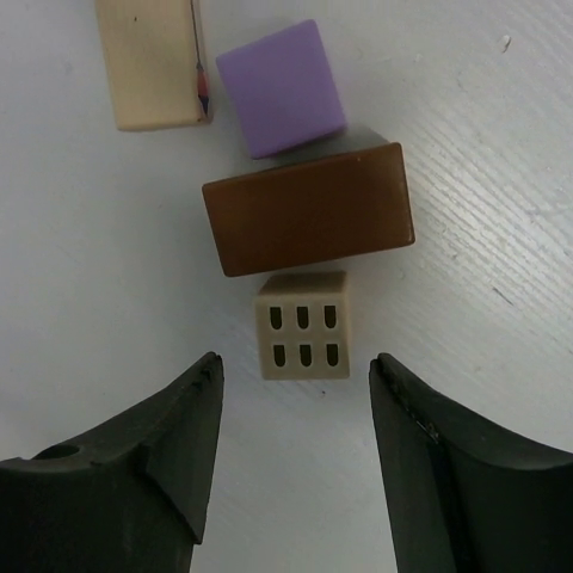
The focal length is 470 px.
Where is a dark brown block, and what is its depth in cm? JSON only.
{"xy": [339, 205], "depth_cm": 13.8}
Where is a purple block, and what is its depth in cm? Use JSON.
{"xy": [278, 78], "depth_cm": 12.9}
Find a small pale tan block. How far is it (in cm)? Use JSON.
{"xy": [302, 309], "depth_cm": 14.8}
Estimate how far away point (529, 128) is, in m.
0.15
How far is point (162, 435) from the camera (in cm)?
8.6
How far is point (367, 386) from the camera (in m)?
0.18
